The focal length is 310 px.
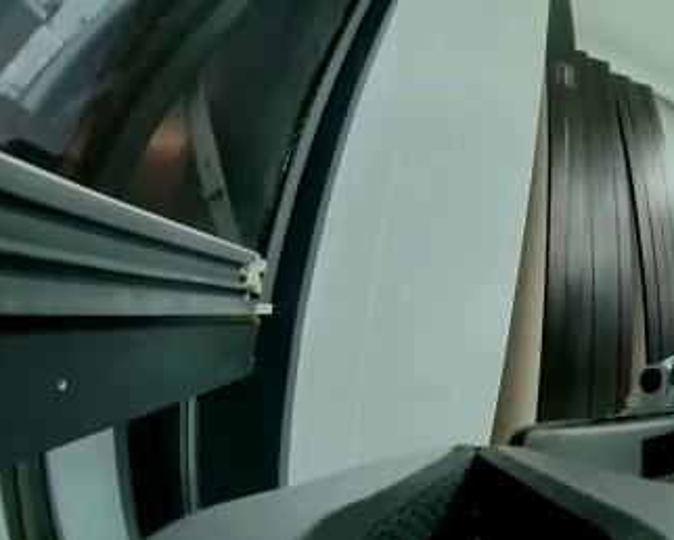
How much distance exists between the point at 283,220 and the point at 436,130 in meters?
0.227

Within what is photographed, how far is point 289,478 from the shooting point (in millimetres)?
370

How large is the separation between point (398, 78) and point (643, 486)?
49.9 centimetres

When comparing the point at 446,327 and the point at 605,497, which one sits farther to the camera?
the point at 446,327

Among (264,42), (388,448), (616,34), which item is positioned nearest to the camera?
(264,42)

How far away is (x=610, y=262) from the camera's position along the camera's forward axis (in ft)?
1.447

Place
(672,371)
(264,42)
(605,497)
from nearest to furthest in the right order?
1. (605,497)
2. (672,371)
3. (264,42)

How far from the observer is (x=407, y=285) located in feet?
1.221

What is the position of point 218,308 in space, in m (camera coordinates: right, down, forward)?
(-0.098, 0.030, 0.273)

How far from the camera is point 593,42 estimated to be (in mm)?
1290

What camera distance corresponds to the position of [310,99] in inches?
14.03

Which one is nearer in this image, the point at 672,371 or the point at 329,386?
the point at 672,371

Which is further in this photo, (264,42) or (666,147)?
(666,147)

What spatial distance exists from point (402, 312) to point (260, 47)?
0.310 meters

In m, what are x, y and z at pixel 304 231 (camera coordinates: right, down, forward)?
(-0.037, -0.043, 0.374)

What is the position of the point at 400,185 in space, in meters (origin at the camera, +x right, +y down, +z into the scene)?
(0.075, -0.108, 0.392)

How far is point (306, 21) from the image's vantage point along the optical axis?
0.321m

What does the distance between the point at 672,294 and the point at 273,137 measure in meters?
0.752

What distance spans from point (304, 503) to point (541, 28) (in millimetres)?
651

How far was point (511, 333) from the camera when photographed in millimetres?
383

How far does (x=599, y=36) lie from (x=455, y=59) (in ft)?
6.259

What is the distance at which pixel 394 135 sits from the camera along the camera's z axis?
40.5 centimetres

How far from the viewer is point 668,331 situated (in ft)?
1.264
